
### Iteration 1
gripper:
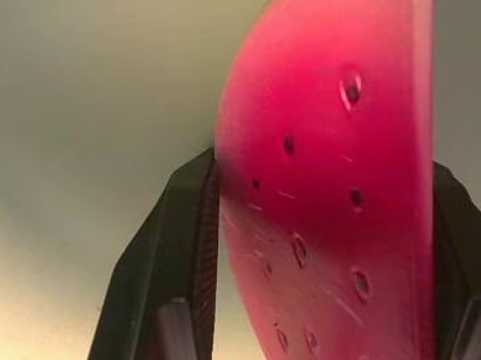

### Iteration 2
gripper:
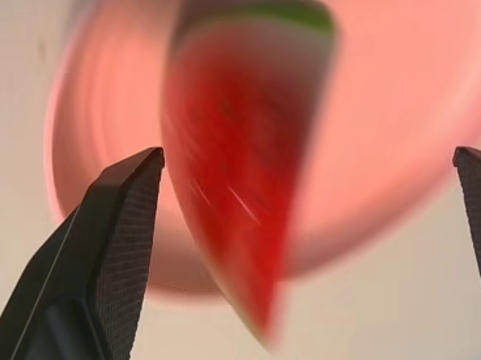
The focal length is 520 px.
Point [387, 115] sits 8.0 inches from the camera.
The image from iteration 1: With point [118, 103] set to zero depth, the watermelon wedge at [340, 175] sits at -0.9 inches.
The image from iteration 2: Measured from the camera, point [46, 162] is 6.3 inches away.
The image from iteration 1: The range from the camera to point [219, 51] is 4.2 inches.
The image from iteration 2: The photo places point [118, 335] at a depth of 3.7 inches.
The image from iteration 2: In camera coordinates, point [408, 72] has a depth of 7.5 inches.
